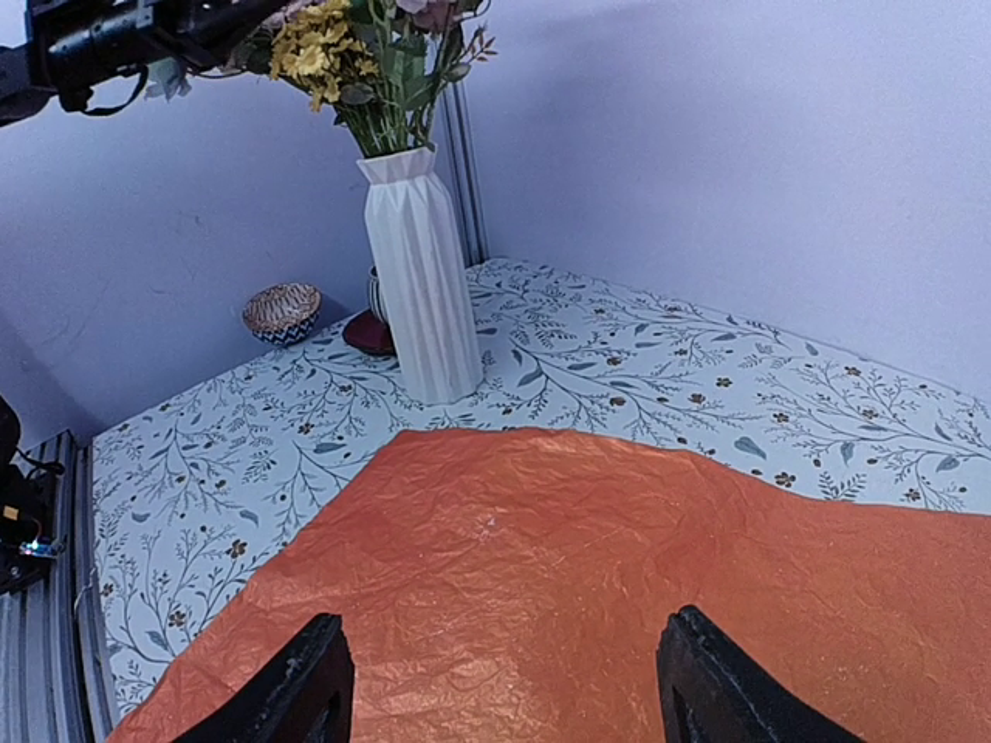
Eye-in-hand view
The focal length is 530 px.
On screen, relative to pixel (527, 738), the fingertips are higher.
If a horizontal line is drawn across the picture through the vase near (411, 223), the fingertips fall below it.
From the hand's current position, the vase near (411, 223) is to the left.
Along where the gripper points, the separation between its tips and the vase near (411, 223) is 0.38 m.
